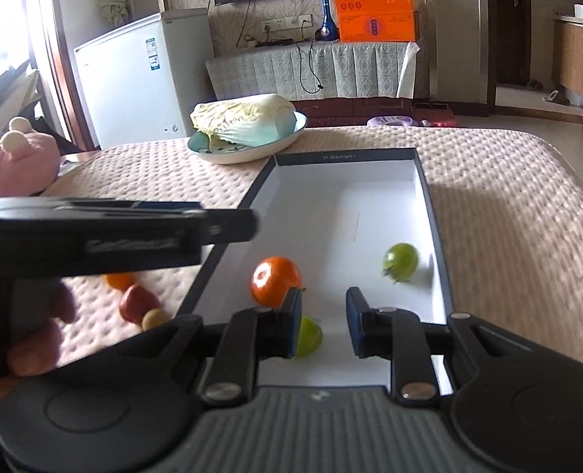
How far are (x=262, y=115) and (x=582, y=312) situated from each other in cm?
46.2

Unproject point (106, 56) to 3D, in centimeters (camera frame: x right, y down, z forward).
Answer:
(-119.5, -109.1, 163.4)

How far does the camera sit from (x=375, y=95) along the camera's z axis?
5.330ft

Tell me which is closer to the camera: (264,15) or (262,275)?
(262,275)

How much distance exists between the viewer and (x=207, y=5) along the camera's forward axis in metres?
1.88

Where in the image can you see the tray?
(347, 156)

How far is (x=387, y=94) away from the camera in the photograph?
159.6 centimetres

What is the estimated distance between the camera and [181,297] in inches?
11.18

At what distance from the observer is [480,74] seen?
1.67m

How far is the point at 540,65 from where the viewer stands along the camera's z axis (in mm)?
2265

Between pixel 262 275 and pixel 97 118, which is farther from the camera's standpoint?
pixel 97 118

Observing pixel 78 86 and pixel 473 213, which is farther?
pixel 78 86

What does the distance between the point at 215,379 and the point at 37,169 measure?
70.0 cm

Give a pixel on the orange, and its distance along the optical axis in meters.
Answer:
(275, 279), 0.231 meters

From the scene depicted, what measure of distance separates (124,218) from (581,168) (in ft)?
6.30

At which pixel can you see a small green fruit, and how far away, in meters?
[309, 338], 0.202 meters

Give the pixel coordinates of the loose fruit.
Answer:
(136, 301)

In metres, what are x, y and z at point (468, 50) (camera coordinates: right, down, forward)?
(1.069, -1.131, 1.598)

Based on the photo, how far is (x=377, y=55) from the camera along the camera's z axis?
1.47m

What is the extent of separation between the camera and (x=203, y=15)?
5.947ft

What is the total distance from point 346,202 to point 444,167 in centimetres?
15.4
